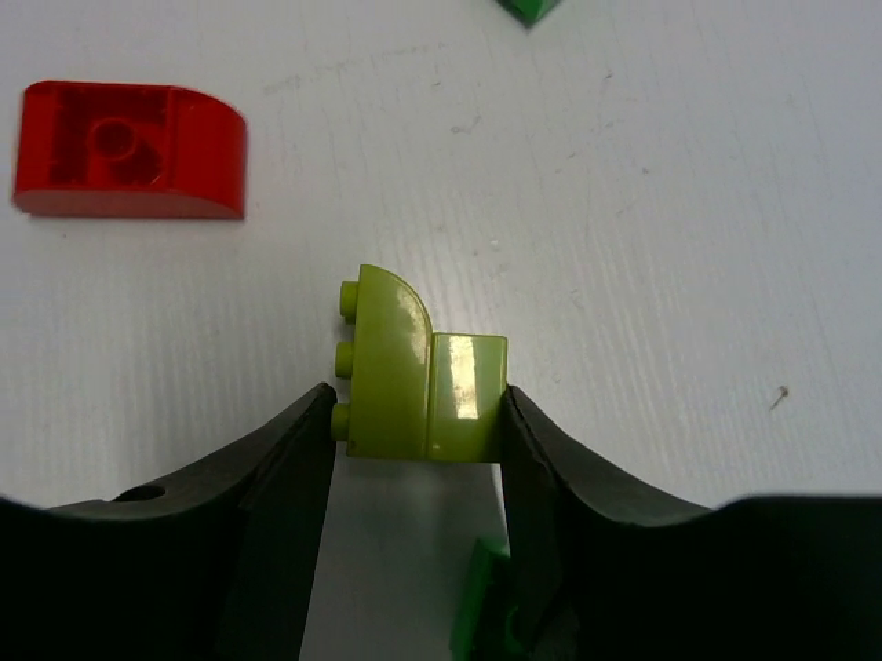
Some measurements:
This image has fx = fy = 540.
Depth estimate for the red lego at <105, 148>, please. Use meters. 0.146 meters, roughly.
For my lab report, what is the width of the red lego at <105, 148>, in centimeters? 3.6 centimeters or so.
